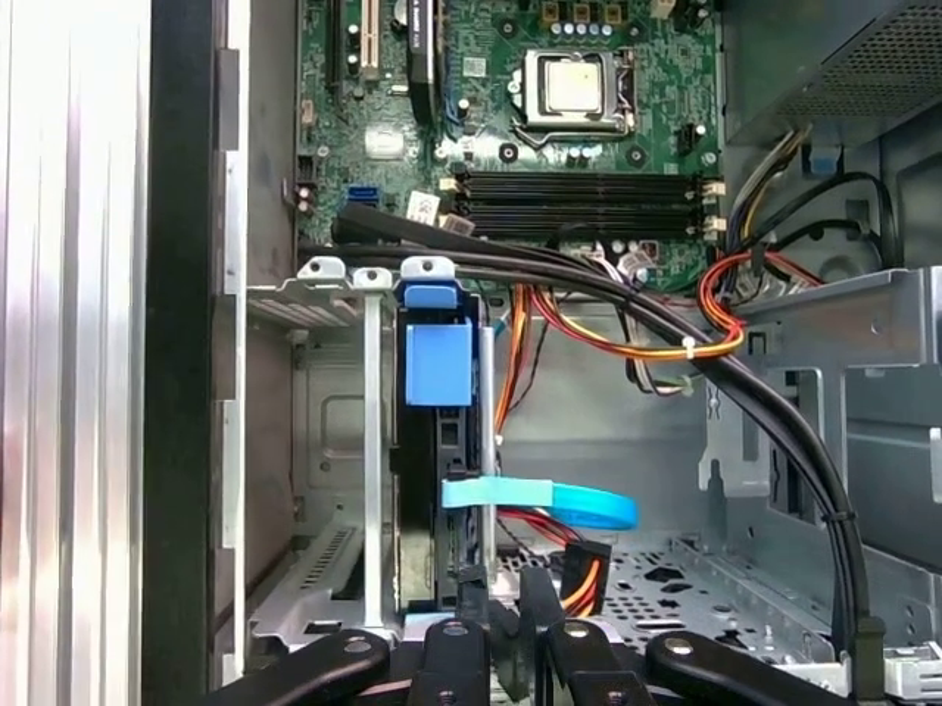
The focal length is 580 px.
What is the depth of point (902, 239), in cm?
34.0
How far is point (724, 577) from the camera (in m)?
0.270
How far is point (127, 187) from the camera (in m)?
0.340
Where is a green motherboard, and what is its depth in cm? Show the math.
Position in the image: (361, 138)
Edges: (298, 121), (719, 121)
Size in pixels = 719 - 298 = 421 px
Real size ≈ 24.6 cm
Depth = focal length * real size / size in pixels = 580 * 24.6 / 421 = 33.9 cm
